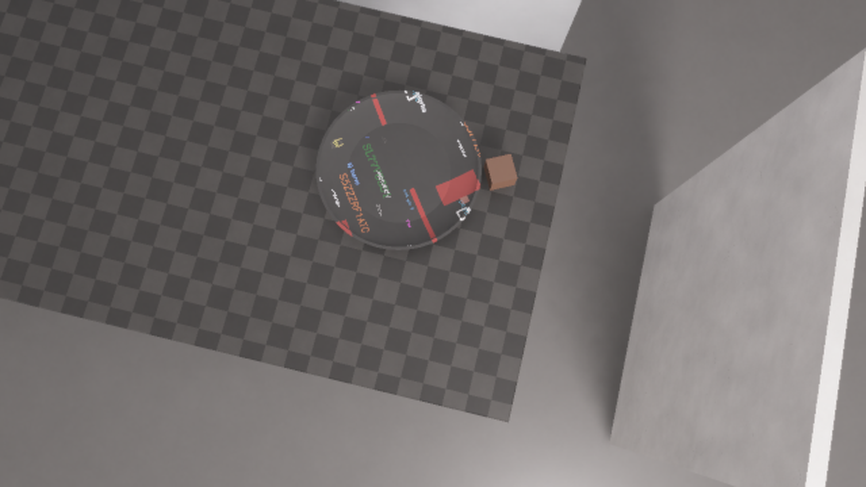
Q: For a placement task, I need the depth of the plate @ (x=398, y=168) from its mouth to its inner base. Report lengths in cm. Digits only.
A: 1.7
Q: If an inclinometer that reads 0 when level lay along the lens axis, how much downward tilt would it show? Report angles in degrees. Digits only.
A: 79
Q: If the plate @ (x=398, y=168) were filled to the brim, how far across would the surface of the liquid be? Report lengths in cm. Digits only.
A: 21.1
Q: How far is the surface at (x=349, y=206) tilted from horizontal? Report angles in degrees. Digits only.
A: 20
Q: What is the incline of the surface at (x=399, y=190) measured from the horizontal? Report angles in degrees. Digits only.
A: 0
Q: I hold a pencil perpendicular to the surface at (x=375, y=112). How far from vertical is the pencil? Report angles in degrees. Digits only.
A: 23
